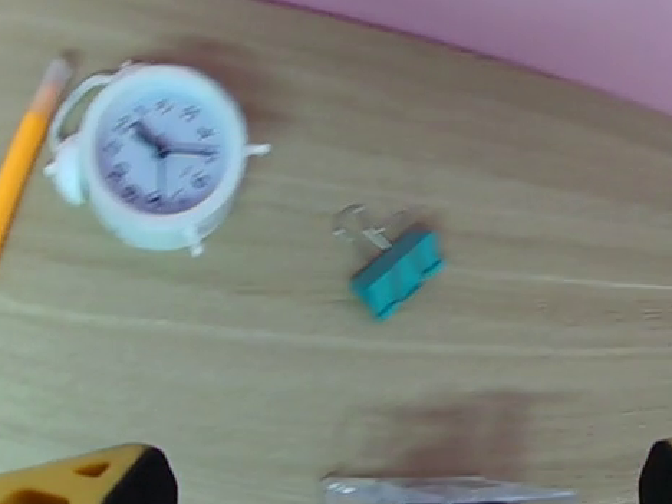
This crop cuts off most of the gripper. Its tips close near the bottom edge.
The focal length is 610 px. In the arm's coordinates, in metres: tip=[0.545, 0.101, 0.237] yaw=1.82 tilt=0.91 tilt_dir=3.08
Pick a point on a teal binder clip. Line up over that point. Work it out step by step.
Teal binder clip: pixel (402, 262)
Spot straight below the gripper: (249, 429)
Error right in the picture ≈ 0.077 m
Error up in the picture ≈ 0.093 m
Picture right, in the arm's axes = (cos(yaw), sin(yaw)) = (cos(1.82), sin(1.82)) = (-0.247, 0.969)
Picture up, in the arm's axes = (-sin(yaw), cos(yaw)) = (-0.969, -0.247)
Move = error right × picture right + error up × picture up = 0.077 × (-0.247, 0.969) + 0.093 × (-0.969, -0.247) = (-0.109, 0.052) m
Target = tip + move = (0.545, 0.101) + (-0.109, 0.052) = (0.436, 0.153) m
Distance to move = √((-0.109)² + 0.052²) = 0.121 m
Lined up before moving (within 0.02 m)? 0.121 ≥ 0.02, so no
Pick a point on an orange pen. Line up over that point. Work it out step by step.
Orange pen: pixel (15, 171)
Spot straight below the gripper: (249, 429)
Error right in the picture ≈ -0.139 m
Error up in the picture ≈ 0.119 m
Picture right, in the arm's axes = (cos(yaw), sin(yaw)) = (cos(1.82), sin(1.82)) = (-0.247, 0.969)
Picture up, in the arm's axes = (-sin(yaw), cos(yaw)) = (-0.969, -0.247)
Move = error right × picture right + error up × picture up = -0.139 × (-0.247, 0.969) + 0.119 × (-0.969, -0.247) = (-0.081, -0.164) m
Target = tip + move = (0.545, 0.101) + (-0.081, -0.164) = (0.464, -0.063) m
Distance to move = √((-0.081)² + (-0.164)²) = 0.183 m
Lined up before moving (within 0.02 m)? 0.183 ≥ 0.02, so no
